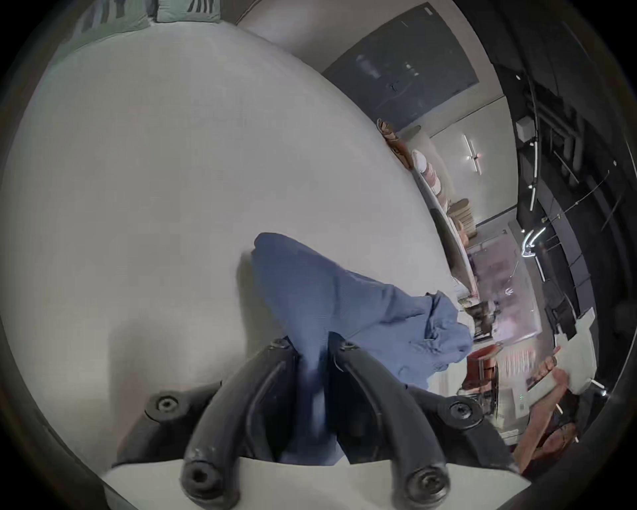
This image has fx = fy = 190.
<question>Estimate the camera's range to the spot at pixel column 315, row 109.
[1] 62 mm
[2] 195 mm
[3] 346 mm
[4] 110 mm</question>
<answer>[3] 346 mm</answer>
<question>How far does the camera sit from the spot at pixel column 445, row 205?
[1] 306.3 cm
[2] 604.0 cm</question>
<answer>[1] 306.3 cm</answer>
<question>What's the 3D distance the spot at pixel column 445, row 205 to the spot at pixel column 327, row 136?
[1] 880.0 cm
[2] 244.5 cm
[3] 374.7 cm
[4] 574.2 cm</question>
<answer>[3] 374.7 cm</answer>
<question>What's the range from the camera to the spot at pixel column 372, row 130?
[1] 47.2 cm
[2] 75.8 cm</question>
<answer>[2] 75.8 cm</answer>
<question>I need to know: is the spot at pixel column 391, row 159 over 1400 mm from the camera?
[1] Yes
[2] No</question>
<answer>[2] No</answer>
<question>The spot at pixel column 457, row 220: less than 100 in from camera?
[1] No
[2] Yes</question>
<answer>[1] No</answer>
